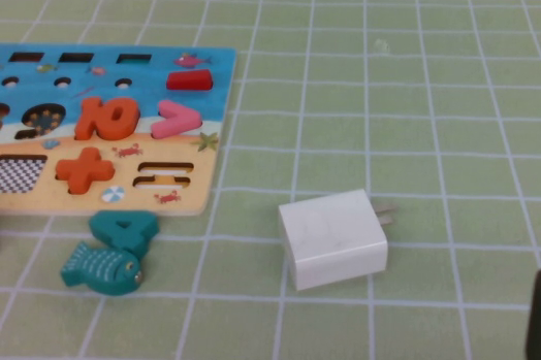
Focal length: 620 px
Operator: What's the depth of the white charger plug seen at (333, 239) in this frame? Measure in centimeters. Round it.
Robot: 34
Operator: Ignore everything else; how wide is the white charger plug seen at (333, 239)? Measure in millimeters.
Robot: 54
